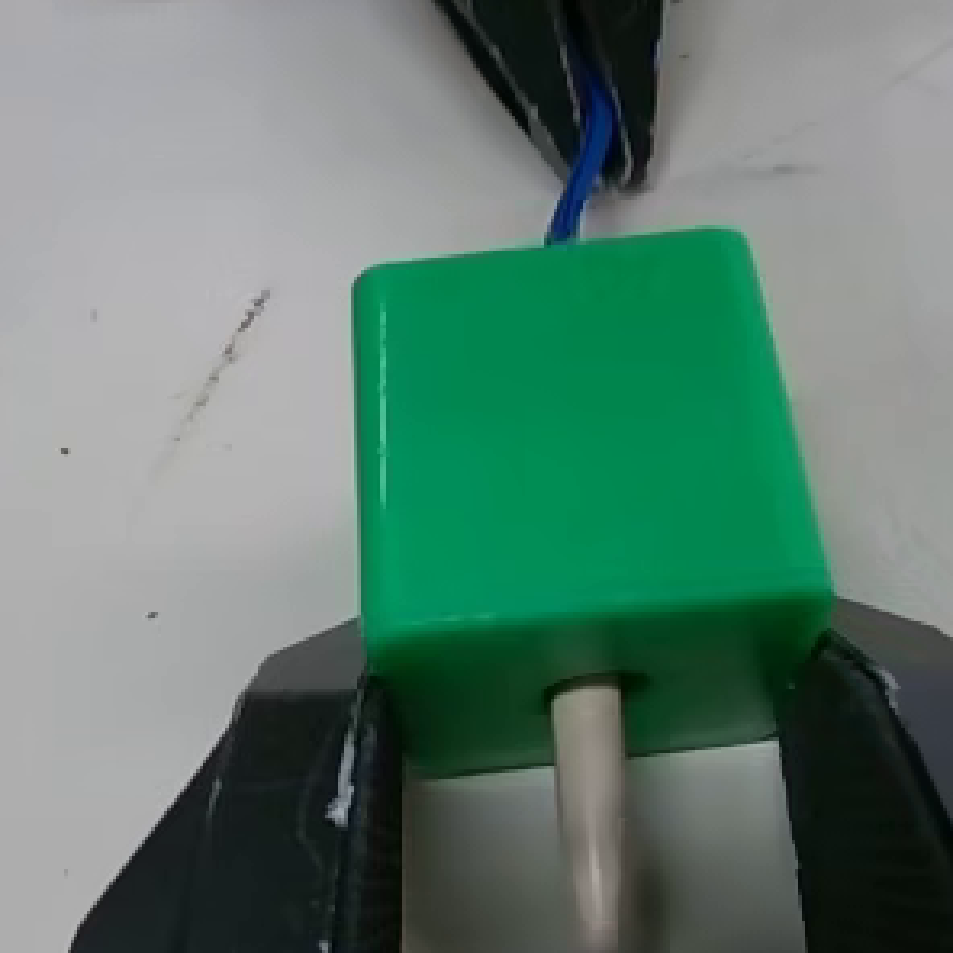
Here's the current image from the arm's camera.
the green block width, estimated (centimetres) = 3
